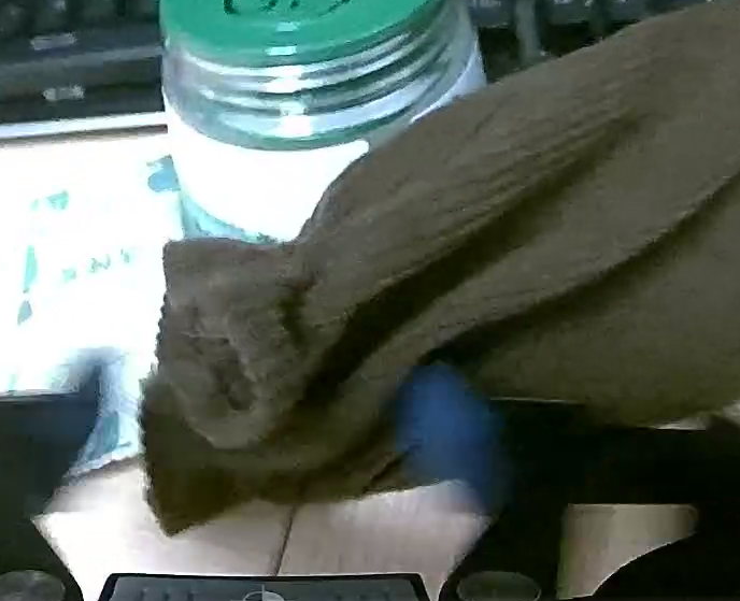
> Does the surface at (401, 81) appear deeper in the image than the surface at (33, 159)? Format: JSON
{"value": false}
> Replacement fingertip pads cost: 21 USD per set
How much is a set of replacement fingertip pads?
A set costs 21 USD.
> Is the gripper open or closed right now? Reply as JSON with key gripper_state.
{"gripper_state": "open"}
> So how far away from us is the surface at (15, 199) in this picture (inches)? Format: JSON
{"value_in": 9}
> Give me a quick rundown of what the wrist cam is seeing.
A piece of brown ribbed fabric, like a sleeve or sock, stretches in from the right across the middle of the view. Behind it are a clear container with a green lid and a white sheet with teal print, with dark keyboard-like gear at the back. Black gripper parts and a blurry blue tip are in the foreground, over a light wood surface.
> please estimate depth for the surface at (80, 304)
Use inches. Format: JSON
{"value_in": 8}
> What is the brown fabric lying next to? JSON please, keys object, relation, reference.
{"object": "brown fabric", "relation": "next to", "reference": "clear container with green lid"}
